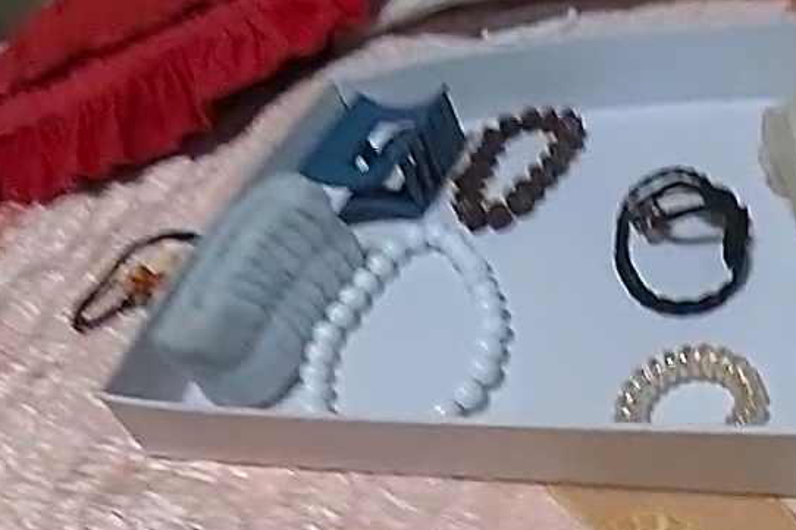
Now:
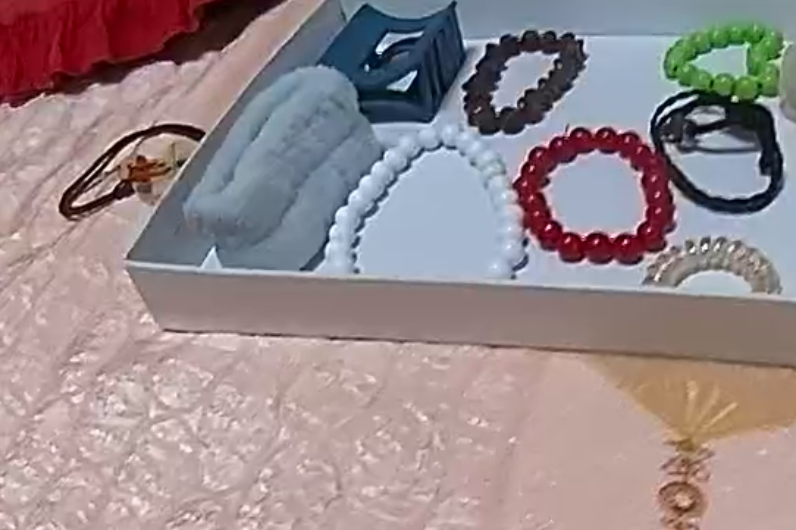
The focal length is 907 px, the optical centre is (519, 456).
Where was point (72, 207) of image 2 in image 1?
[83, 321]
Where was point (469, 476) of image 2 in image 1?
out of view
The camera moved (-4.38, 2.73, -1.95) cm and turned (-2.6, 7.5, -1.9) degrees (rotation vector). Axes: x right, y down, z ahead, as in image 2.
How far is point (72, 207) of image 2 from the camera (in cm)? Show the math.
In image 1: (83, 321)
Lens distortion: too large to triangulate
Depth by eye ≈ 37.4 cm
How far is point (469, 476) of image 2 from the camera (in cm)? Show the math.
In image 1: out of view, so can't triangulate
Depth by eye ≈ 25.0 cm
